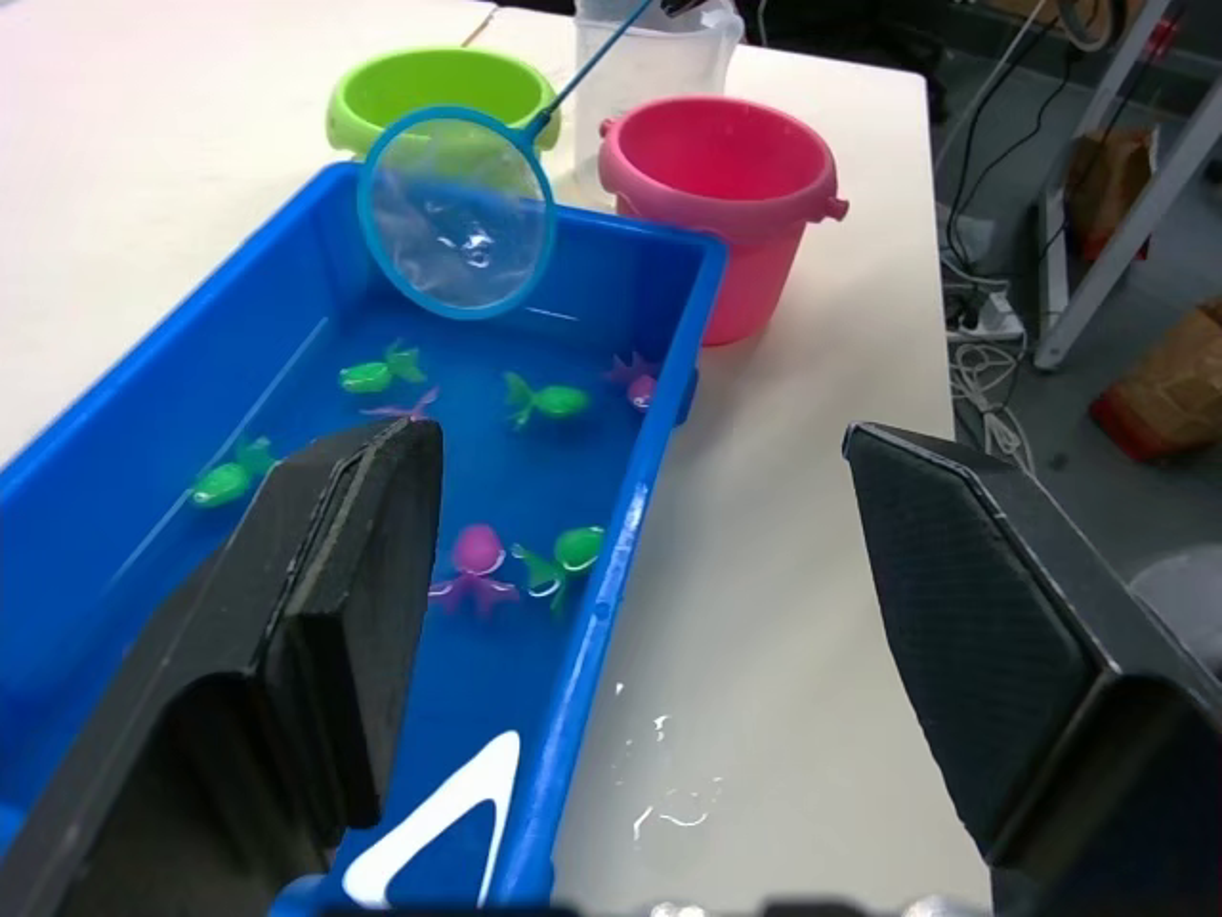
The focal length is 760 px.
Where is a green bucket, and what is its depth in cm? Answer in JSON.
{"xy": [396, 85], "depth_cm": 39.4}
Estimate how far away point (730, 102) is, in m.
0.38
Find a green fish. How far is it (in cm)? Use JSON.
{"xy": [558, 402], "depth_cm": 32.6}
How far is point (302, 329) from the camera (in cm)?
33.5
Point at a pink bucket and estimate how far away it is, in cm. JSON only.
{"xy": [736, 170], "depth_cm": 38.6}
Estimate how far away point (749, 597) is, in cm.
28.1
